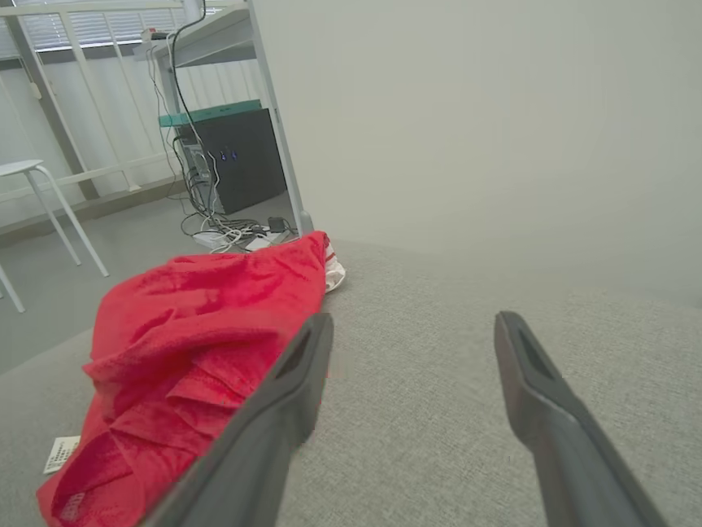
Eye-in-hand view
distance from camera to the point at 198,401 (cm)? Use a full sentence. The point at 198,401 appears at a camera distance of 22.8 cm.
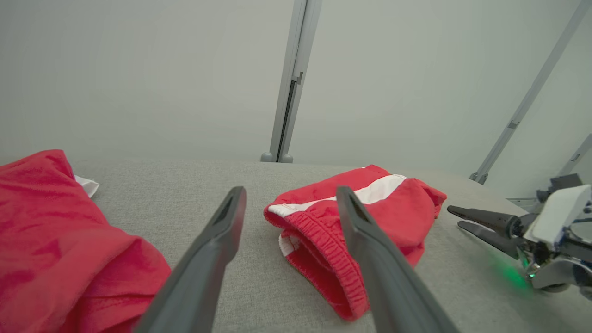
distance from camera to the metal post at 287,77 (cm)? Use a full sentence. The metal post at 287,77 appears at a camera distance of 65.0 cm.
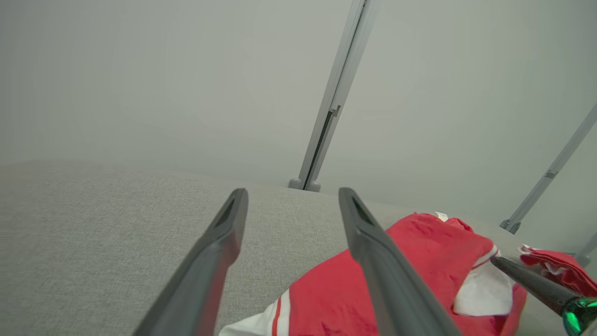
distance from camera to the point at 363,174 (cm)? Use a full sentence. The point at 363,174 appears at a camera distance of 81.2 cm.
